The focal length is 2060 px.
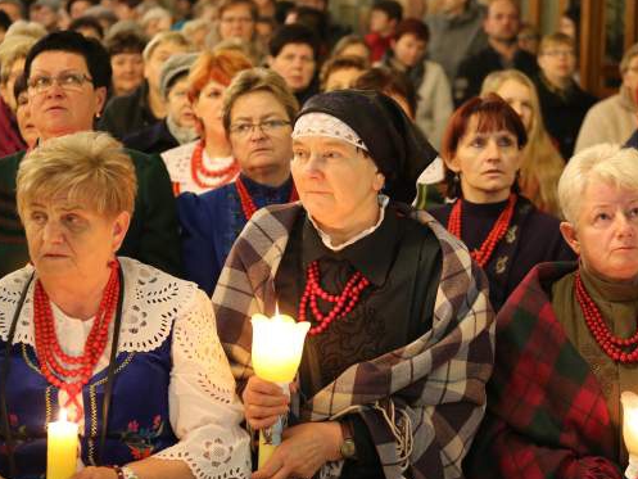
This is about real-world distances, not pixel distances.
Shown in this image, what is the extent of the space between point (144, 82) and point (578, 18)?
17.6ft

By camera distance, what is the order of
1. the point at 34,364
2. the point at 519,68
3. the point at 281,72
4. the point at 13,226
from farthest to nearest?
the point at 519,68, the point at 281,72, the point at 13,226, the point at 34,364

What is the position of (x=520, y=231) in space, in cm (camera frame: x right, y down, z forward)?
(69, -3, 708)

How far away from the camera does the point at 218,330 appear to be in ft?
18.5

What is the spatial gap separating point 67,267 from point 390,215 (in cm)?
100

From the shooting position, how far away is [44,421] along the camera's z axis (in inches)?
206

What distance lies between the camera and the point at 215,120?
26.9 feet

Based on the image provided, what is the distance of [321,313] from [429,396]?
38 cm

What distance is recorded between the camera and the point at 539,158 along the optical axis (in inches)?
359

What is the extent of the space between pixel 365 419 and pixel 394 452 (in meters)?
0.12

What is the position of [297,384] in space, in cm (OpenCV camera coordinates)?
(-6, 39, 554)

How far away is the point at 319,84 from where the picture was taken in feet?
37.6

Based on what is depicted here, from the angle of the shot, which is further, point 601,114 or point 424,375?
point 601,114

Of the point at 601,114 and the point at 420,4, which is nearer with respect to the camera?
the point at 601,114

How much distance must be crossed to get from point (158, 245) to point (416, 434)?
1379mm

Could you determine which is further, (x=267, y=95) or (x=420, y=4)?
(x=420, y=4)

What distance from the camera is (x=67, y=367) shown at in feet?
17.3

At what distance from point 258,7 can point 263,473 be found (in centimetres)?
1085

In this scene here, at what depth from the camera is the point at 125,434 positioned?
5260 millimetres

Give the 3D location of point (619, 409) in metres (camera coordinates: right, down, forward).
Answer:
(0.81, 0.46, 5.58)

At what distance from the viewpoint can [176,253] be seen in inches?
259

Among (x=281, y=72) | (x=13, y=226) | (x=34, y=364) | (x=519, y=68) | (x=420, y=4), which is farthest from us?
(x=420, y=4)

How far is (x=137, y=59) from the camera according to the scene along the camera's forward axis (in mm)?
11908
